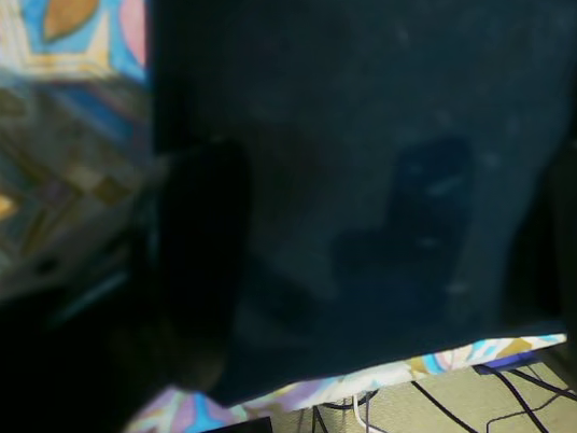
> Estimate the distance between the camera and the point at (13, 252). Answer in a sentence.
The point at (13, 252) sits about 7.3 in away.
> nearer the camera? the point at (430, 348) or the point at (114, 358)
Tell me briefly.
The point at (114, 358), by the look of it.
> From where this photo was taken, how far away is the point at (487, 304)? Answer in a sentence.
Its depth is about 7.0 in.
